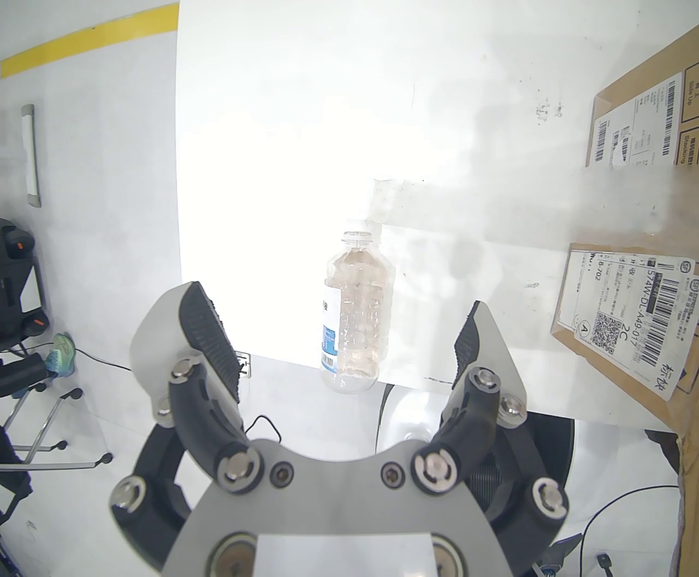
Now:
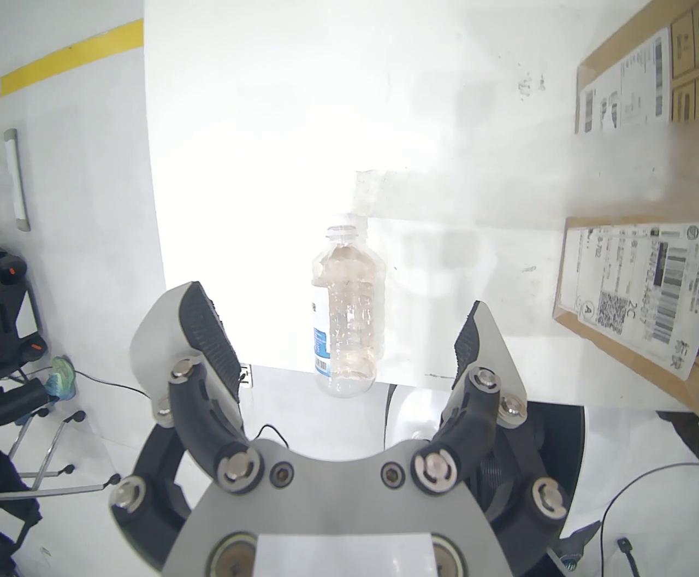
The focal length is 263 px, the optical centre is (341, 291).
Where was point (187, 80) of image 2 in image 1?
[218, 78]
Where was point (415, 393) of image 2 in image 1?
[411, 395]
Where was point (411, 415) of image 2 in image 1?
[405, 417]
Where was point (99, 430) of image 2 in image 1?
[94, 408]
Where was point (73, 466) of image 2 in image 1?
[66, 443]
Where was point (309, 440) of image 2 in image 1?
[302, 434]
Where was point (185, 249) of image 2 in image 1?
[203, 241]
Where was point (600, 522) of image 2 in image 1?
[582, 536]
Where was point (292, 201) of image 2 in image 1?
[311, 203]
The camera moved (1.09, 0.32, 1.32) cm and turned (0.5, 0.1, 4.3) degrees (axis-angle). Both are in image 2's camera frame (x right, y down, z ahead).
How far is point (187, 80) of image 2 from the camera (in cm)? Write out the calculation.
Match in image 1: (218, 78)
Lens distortion: too large to triangulate
Estimated depth ≈ 27.3 cm
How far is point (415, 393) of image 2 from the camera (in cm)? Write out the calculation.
Match in image 1: (411, 395)
Lens distortion: small
With the camera's turn undone = (411, 395) rotated by (-0.5, -0.1, -4.3) degrees = (418, 392)
Parallax in x = 418 − 415 = 3 px, too small to triangulate
Estimated depth ≈ 63.5 cm
